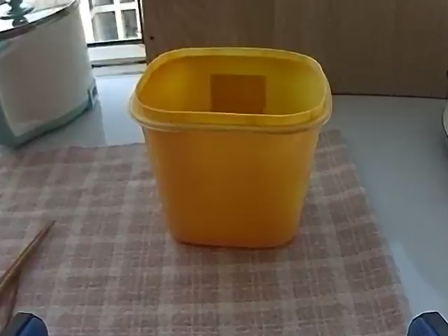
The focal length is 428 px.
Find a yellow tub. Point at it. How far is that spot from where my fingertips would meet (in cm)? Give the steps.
Where the fingertips would meet: pixel (232, 309), depth ≈ 12.9 cm
Yellow tub: pixel (233, 147), depth ≈ 28.9 cm
Forward = object depth - fingertip depth = 28.9 - 12.9 = 16.0 cm
Right of the fingertips ≈ 0.2 cm
Down from the fingertips ≈ -6.6 cm
Total distance = √(forward² + right² + down²) = √(16.0² + 0.2² + (-6.6)²) = 17.3 cm
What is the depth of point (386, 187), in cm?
43.8
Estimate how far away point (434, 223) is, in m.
0.40
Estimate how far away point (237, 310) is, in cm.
32.8
